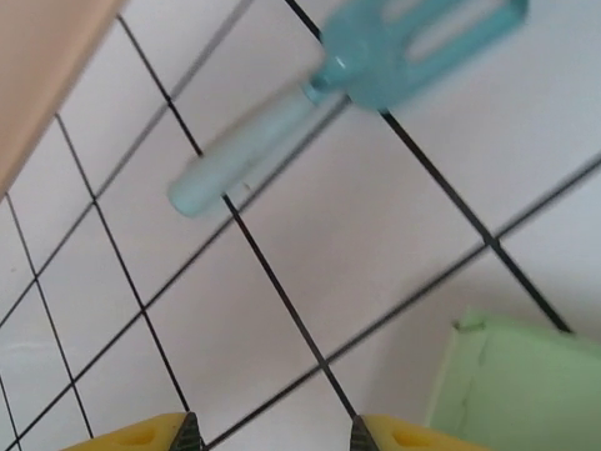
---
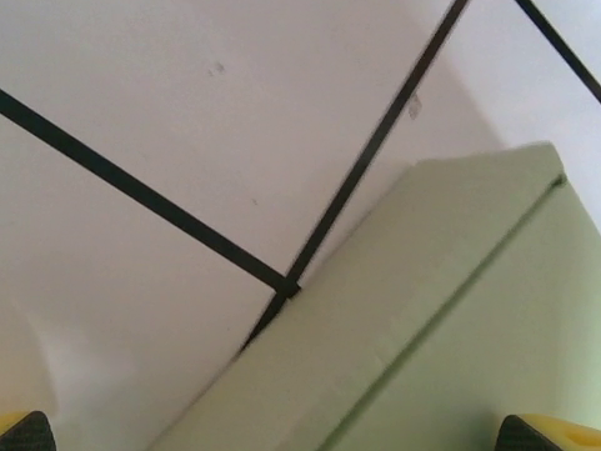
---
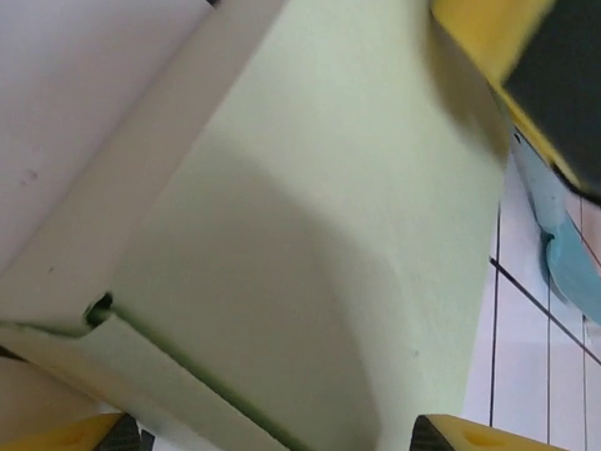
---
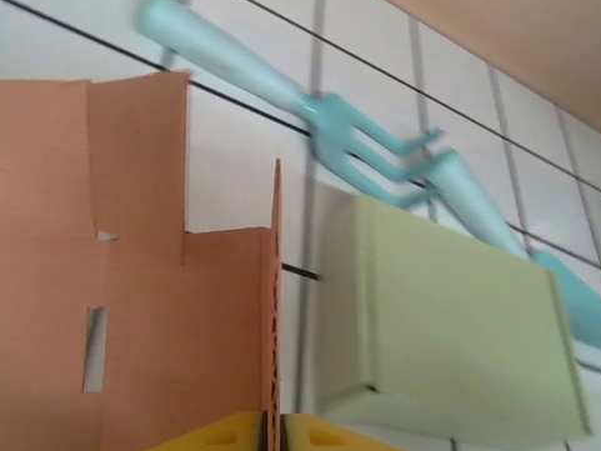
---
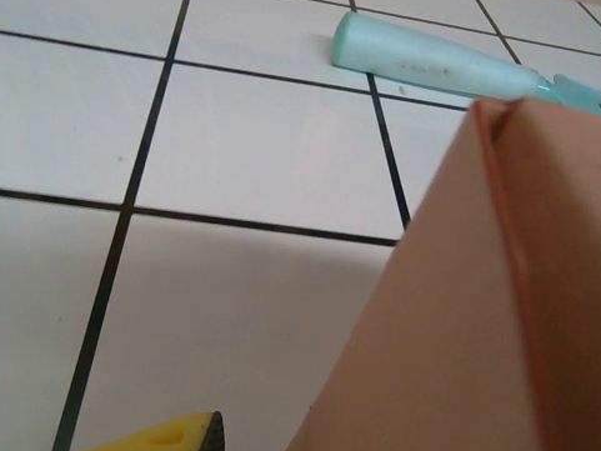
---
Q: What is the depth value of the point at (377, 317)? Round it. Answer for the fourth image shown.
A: 23 centimetres
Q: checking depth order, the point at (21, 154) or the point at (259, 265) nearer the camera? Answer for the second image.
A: The point at (21, 154)
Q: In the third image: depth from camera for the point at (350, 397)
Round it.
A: 10 centimetres
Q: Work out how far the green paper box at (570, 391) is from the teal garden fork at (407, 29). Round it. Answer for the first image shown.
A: 17 centimetres
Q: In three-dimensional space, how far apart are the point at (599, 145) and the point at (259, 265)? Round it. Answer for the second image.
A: 11 centimetres
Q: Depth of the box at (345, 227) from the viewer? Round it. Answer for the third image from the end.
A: 10 centimetres
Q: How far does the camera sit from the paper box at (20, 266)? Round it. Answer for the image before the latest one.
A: 19 centimetres
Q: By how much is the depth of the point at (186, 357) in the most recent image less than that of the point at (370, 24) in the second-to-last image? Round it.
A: 30 centimetres
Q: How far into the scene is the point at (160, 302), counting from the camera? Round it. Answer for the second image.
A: 11 centimetres
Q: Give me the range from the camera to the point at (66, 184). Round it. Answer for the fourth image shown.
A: 20 centimetres
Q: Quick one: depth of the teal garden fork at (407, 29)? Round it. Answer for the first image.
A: 24 centimetres
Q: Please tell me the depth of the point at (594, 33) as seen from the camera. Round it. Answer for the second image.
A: 15 centimetres
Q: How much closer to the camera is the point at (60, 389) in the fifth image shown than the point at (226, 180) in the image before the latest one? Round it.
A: 16 centimetres
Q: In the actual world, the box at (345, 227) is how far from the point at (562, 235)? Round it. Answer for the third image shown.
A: 31 centimetres
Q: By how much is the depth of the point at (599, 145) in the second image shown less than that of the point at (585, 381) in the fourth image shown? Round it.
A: 20 centimetres
